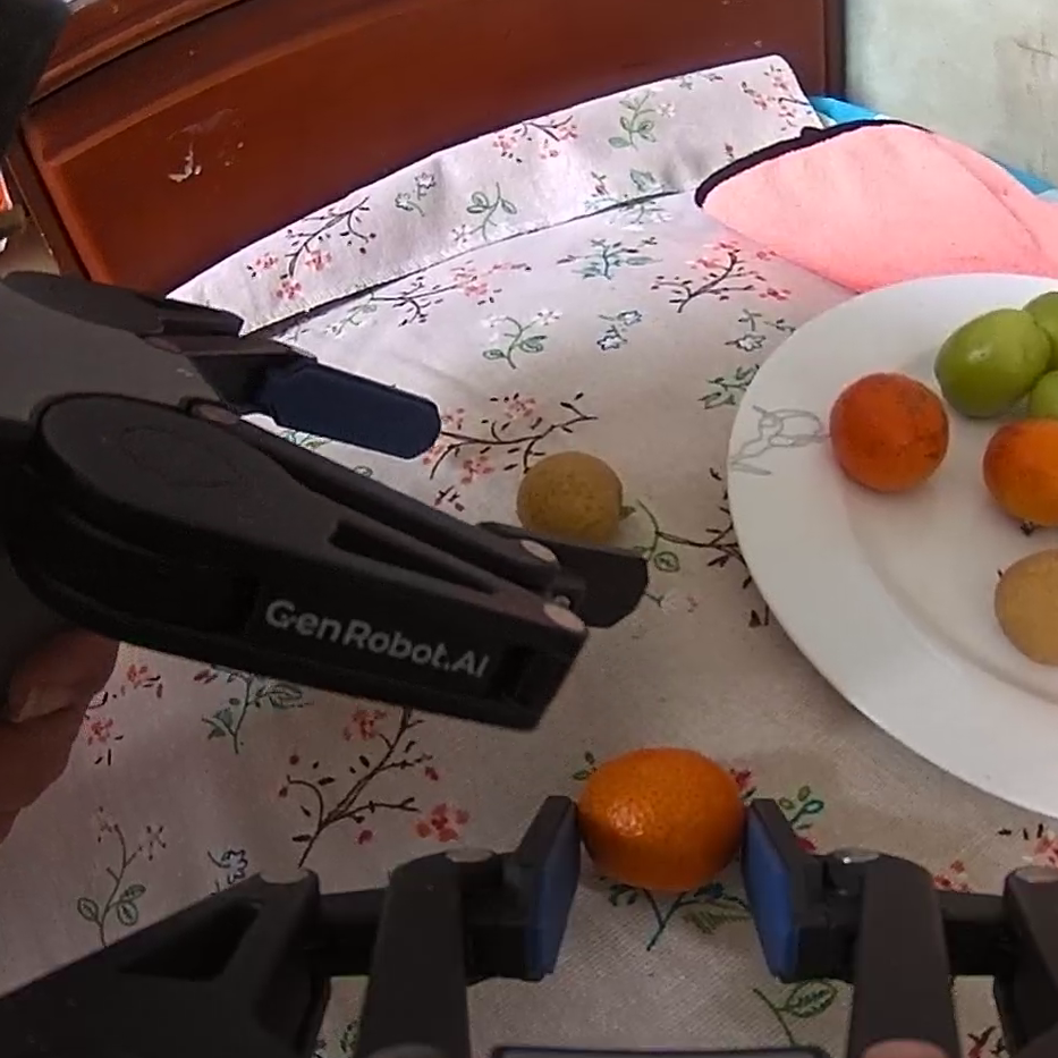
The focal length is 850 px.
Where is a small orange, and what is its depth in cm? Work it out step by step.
Pixel: (662, 819)
Edge pixels: (660, 747), (660, 893)
Apparent size = 893 − 747 = 146 px
Real size ≈ 2.4 cm
Depth = focal length × real size ÷ apparent size = 850 × 2.4 ÷ 146 = 14.0 cm
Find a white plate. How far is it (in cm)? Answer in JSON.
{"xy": [781, 539], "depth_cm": 20.1}
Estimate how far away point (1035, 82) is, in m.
0.341
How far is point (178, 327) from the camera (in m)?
0.167
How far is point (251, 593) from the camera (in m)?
0.098
